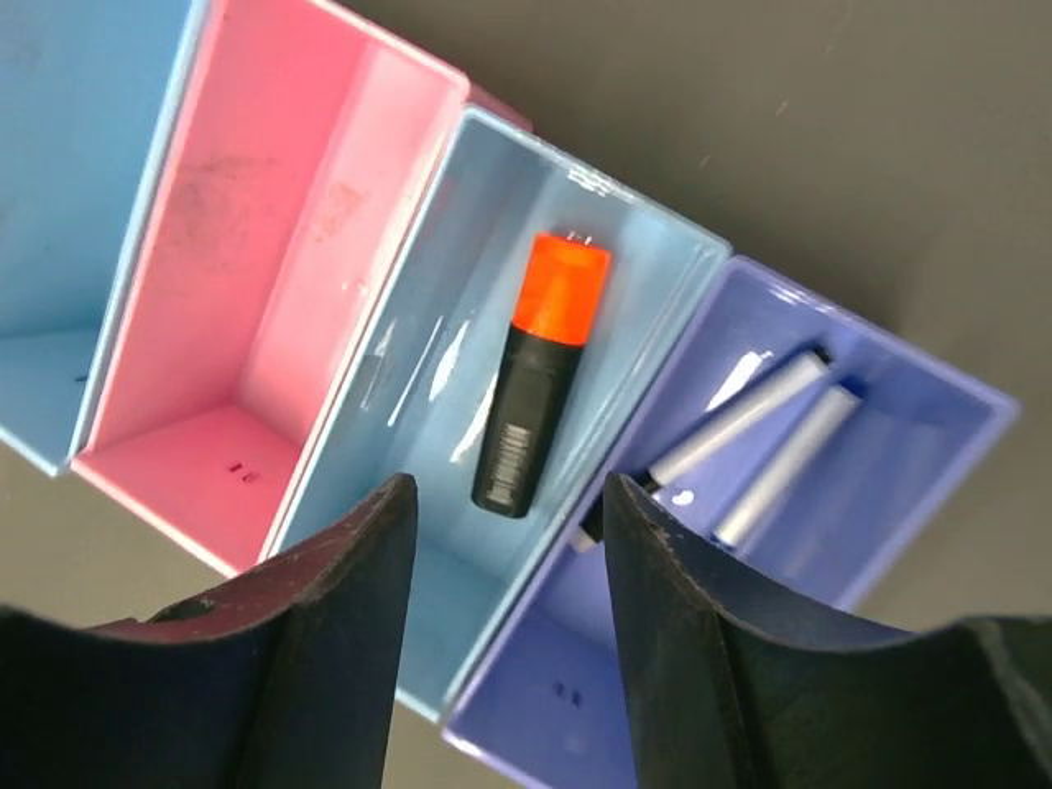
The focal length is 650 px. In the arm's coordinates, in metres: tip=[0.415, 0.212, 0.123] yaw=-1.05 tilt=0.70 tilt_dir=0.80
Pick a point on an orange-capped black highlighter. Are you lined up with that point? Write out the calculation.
Orange-capped black highlighter: at (556, 308)
Where the gripper would land, going straight down: (565, 410)
Offset right in the image: about -0.002 m
Offset up in the image: about 0.036 m
Image right, in the arm's axes = (cos(yaw), sin(yaw)) = (cos(-1.05), sin(-1.05)) = (0.498, -0.867)
Image up, in the arm's axes = (-sin(yaw), cos(yaw)) = (0.867, 0.498)
Move = offset right * image right + offset up * image up = -0.002 * (0.498, -0.867) + 0.036 * (0.867, 0.498) = (0.030, 0.020) m
Goal = tip + move = (0.415, 0.212) + (0.030, 0.020) = (0.445, 0.232) m
Distance to move = sqrt(0.030^2 + 0.020^2) = 0.036 m
Lined up (within 0.02 m)? 0.036 >= 0.02, so no
